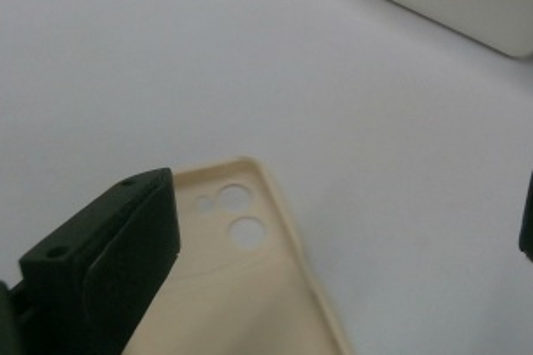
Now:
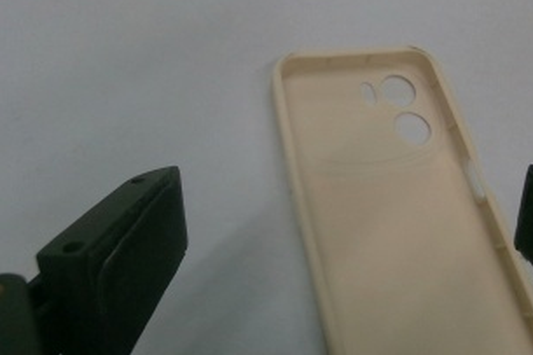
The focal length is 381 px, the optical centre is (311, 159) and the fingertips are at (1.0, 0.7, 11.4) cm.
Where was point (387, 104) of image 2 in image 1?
[222, 212]
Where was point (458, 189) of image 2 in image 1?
[293, 283]
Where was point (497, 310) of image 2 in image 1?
out of view
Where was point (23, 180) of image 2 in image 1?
out of view
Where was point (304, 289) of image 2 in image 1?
out of view
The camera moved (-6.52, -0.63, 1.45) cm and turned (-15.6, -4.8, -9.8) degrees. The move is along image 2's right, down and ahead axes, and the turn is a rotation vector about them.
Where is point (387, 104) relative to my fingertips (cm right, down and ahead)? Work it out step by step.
In image 1: (222, 212)
Lens distortion: small
With the camera's turn undone = (222, 212) rotated by (15.6, 4.8, 9.8) degrees = (256, 95)
Disparity in x = 256 - 387 = -131 px
Pixels from centre = 256 - 311 = -55 px
Depth = (focal length × move right - pixels from centre × move ahead) / disparity = (381 × (-6.52) - (-55) × 1.45) / (-131) = (-2484.12 - (-79.75)) / (-131) = -2404.37 / (-131) = 18.4 cm
Right of the camera = (x - centre x) × depth / focal length = (387 - 311) × 18.4 / 381 = 3.7 cm
Down from the camera = (y - centre y) × depth / focal length = (104 - 159) × 18.4 / 381 = -2.7 cm
Offset = (right, down, depth) - fingertips = (3.7, -2.7, 18.4) - (1.0, 0.7, 11.4) = (2.7, -3.4, 7.0) cm
Would closing now pinch that exact spot? no
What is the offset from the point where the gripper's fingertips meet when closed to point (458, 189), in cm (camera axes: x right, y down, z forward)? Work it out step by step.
In image 1: (293, 283)
Lens distortion: small
With the camera's turn undone = (293, 283) rotated by (15.6, 4.8, 9.8) degrees = (314, 174)
Disparity in x = 314 - 458 = -144 px
Pixels from centre = 314 - 311 = 3 px
Depth = (focal length × move right - pixels from centre × move ahead) / disparity = (381 × (-6.52) - 3 × 1.45) / (-144) = (-2484.12 - 4.35) / (-144) = -2488.47 / (-144) = 17.3 cm
Right of the camera = (x - centre x) × depth / focal length = (458 - 311) × 17.3 / 381 = 6.7 cm
Down from the camera = (y - centre y) × depth / focal length = (189 - 159) × 17.3 / 381 = 1.4 cm
Offset = (right, down, depth) - fingertips = (6.7, 1.4, 17.3) - (1.0, 0.7, 11.4) = (5.7, 0.7, 5.9) cm
Would closing now pinch that exact spot? no
